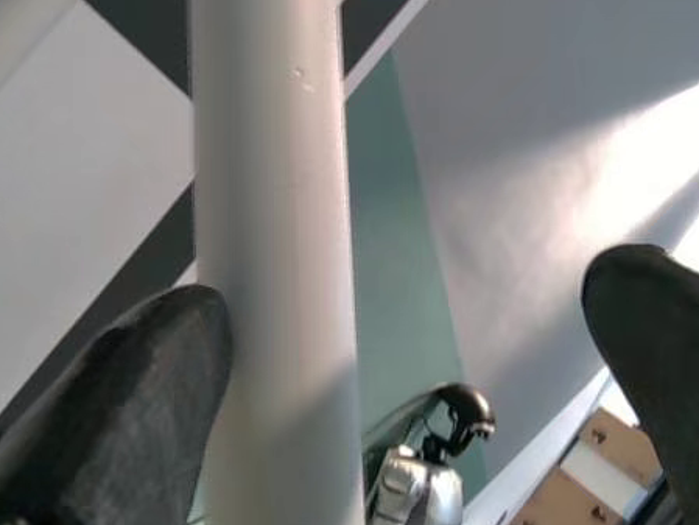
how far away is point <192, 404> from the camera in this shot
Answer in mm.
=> about 80 mm
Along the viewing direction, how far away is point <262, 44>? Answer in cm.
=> about 10.6 cm
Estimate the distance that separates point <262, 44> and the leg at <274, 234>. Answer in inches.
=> about 1.3 in
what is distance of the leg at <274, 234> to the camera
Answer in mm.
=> about 104 mm
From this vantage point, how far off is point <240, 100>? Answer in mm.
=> about 106 mm
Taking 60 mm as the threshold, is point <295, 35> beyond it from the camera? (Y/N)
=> Y
